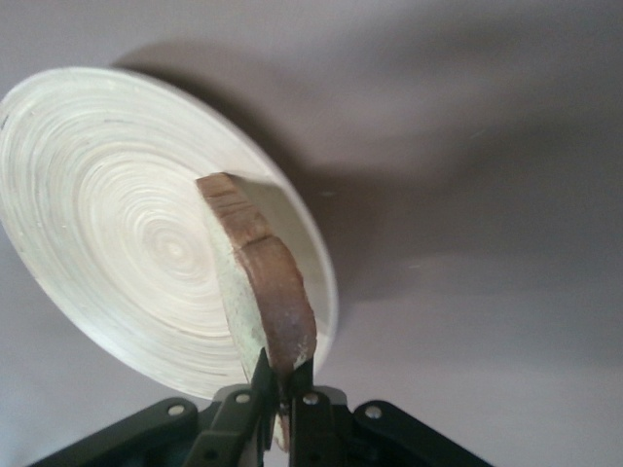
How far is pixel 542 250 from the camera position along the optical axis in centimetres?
22.6

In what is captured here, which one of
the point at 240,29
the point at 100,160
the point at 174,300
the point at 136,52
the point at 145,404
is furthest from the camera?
the point at 145,404

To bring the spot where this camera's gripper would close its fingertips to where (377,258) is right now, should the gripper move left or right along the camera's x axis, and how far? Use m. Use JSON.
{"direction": "right", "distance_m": 0.056}

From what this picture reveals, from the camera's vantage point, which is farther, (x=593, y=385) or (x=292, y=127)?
(x=593, y=385)

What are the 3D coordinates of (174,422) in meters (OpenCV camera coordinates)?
(-0.039, 0.053, 0.104)

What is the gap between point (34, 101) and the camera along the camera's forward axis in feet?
0.831

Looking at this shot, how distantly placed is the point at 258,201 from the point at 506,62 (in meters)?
0.158

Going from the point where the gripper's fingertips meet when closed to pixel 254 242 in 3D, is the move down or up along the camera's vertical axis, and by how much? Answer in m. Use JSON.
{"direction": "up", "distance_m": 0.057}

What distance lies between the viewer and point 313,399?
11.8 centimetres

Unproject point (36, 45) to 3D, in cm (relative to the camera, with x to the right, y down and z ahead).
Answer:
(-20.2, -13.8, 27.2)

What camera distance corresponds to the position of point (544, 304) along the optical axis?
244 millimetres

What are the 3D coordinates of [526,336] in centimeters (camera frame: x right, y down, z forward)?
(14.9, 7.1, 26.2)

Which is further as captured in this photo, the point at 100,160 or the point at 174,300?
the point at 174,300

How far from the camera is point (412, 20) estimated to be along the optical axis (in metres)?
0.187

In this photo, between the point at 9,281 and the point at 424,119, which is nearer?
the point at 424,119

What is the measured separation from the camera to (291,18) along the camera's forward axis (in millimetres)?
206

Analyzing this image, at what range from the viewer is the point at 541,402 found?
0.945ft

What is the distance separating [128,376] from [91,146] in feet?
1.141

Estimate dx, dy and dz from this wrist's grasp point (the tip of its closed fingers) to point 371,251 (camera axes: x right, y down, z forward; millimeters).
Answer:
(51, -48, 104)

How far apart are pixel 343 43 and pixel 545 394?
0.943 feet

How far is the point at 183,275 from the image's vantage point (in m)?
0.339

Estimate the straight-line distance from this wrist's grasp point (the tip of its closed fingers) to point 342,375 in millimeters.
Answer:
203

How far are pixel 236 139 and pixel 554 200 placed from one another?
0.181 meters

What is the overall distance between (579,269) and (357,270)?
0.139 metres

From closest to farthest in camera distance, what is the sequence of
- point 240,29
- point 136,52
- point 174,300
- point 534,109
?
point 534,109 < point 240,29 < point 136,52 < point 174,300

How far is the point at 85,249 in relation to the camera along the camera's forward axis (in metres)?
0.352

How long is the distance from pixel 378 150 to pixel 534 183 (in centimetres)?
8.9
